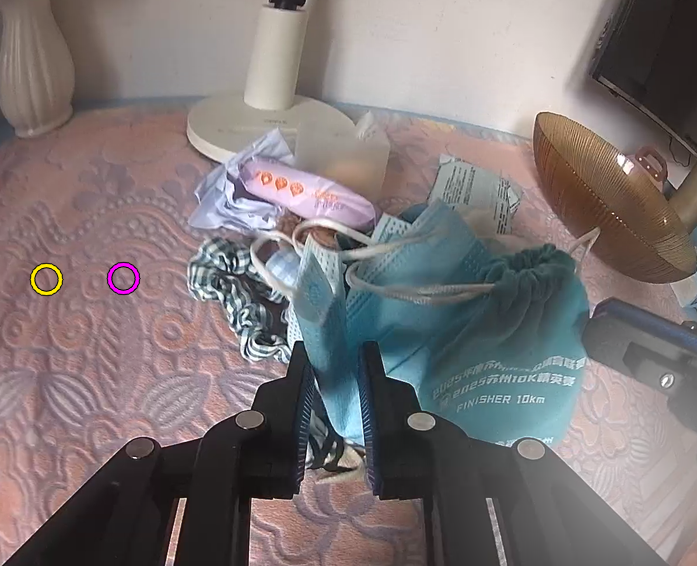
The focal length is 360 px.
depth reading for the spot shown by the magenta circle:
7.1 inches
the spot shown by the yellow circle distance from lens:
6.3 inches
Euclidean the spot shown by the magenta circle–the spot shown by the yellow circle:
2.1 inches
